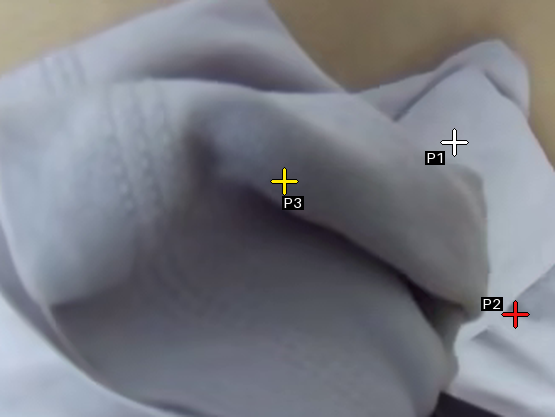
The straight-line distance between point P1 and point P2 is 9.0cm.
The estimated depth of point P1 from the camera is 26.9cm.
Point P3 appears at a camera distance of 10.5cm.
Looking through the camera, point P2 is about 26.4cm away.
